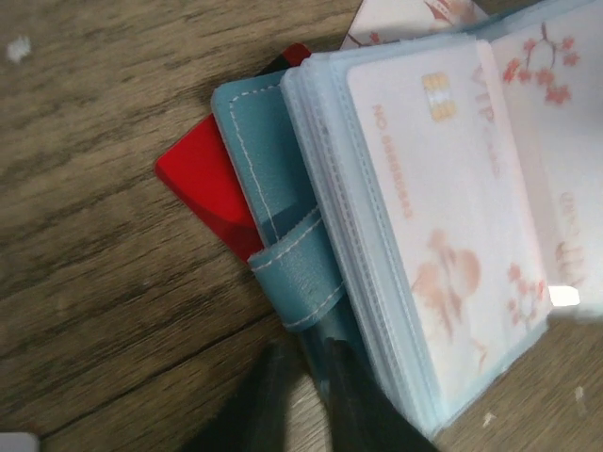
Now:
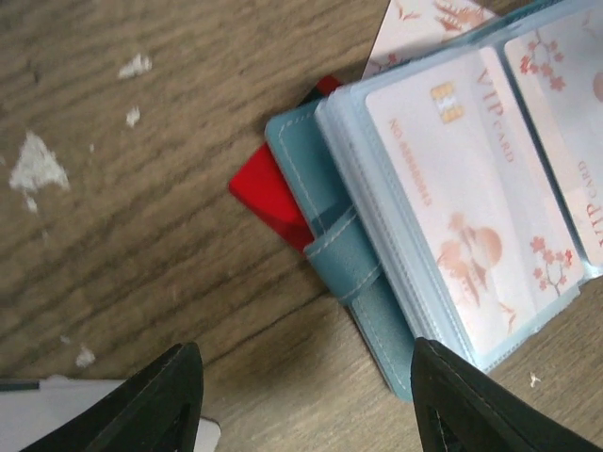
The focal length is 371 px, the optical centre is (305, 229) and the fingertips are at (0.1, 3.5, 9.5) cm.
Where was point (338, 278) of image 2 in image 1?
[290, 300]
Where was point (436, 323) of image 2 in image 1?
[405, 363]
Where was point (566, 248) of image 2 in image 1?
[539, 278]
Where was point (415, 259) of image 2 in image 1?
[387, 282]
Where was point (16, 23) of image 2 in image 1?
out of view
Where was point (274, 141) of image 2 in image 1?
[223, 115]
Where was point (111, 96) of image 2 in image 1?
out of view
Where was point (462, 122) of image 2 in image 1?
[452, 123]
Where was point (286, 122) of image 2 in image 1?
[241, 93]
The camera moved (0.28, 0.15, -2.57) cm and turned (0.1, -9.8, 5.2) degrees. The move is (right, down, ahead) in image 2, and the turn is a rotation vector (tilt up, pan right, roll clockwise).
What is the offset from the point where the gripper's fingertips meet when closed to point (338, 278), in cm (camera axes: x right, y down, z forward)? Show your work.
In image 1: (290, 300)
Lens distortion: small
Without the rotation = (290, 300) rotated by (-0.1, 9.8, -5.2) degrees = (360, 300)
Parallax in x = 360 - 338 = 22 px
Pixels from centre = 360 - 305 = 55 px
Depth = (focal length × move right - pixels from centre × move ahead) / parallax = (371 × 0.28 - 55 × (-2.57)) / 22 = (103.88 - (-141.35)) / 22 = 245.23 / 22 = 11.1 cm
Right of the camera = (x - centre x) × depth / focal length = (338 - 305) × 11.1 / 371 = 1.0 cm
Down from the camera = (y - centre y) × depth / focal length = (278 - 229) × 11.1 / 371 = 1.5 cm
From the fingertips = (right, down, depth) - fingertips = (1.0, 1.5, 11.1) - (0.1, 3.5, 9.5) = (0.9, -2.0, 1.6) cm
Between the fingers? no
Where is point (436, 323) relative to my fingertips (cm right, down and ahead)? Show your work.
In image 1: (405, 363)
Lens distortion: small
Without the rotation = (405, 363) rotated by (-0.1, 9.8, -5.2) degrees = (490, 360)
Parallax in x = 490 - 436 = 54 px
Pixels from centre = 490 - 305 = 185 px
Depth = (focal length × move right - pixels from centre × move ahead) / parallax = (371 × 0.28 - 185 × (-2.57)) / 54 = (103.88 - (-475.45)) / 54 = 579.33 / 54 = 10.7 cm
Right of the camera = (x - centre x) × depth / focal length = (436 - 305) × 10.7 / 371 = 3.8 cm
Down from the camera = (y - centre y) × depth / focal length = (323 - 229) × 10.7 / 371 = 2.7 cm
From the fingertips = (right, down, depth) - fingertips = (3.8, 2.7, 10.7) - (0.1, 3.5, 9.5) = (3.7, -0.8, 1.2) cm
Between the fingers? maybe
